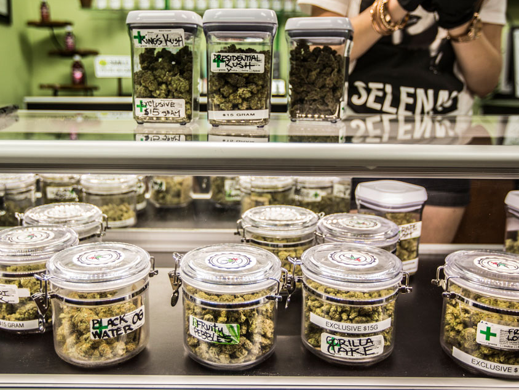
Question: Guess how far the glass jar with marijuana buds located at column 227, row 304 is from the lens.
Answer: approx. 72.7 centimeters

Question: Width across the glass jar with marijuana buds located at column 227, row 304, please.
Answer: approx. 12.9 centimeters

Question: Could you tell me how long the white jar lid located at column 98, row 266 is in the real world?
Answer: approx. 12.4 centimeters

